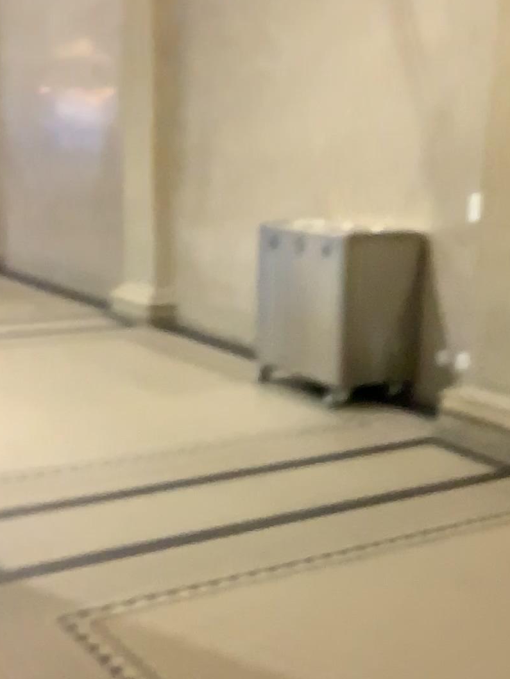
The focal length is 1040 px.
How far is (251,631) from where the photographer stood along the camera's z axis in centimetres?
314

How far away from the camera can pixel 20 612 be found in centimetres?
328

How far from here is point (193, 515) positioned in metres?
4.15

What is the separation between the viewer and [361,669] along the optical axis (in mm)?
2914

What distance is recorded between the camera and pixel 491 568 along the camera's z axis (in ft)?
12.0

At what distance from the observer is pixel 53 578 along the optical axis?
3.54 metres

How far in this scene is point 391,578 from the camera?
3570 millimetres
